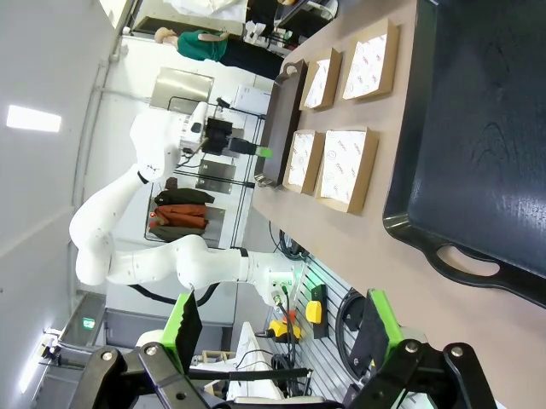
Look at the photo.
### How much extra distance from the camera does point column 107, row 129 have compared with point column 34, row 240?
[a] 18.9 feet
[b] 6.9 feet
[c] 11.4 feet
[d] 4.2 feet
d

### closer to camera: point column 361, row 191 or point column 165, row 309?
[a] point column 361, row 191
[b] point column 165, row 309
a

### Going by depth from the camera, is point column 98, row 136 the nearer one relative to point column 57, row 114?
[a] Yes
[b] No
b

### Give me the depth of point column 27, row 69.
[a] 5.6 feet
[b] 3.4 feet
a

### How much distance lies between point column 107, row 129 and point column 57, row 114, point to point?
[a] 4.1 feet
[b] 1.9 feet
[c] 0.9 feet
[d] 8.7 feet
a

